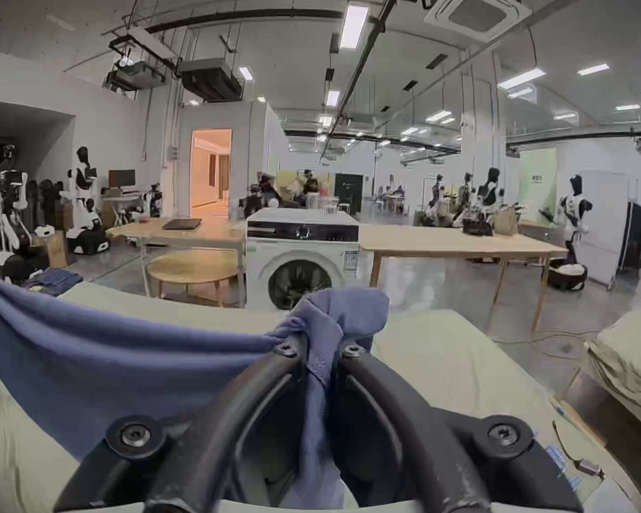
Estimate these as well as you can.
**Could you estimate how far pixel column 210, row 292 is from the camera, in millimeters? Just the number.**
2198

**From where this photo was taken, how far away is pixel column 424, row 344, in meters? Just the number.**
0.713

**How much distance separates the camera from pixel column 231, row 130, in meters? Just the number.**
5.281

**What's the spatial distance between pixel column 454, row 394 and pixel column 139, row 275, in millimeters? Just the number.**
2899

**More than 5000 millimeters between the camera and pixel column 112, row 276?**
no

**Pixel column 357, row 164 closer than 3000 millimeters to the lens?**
no

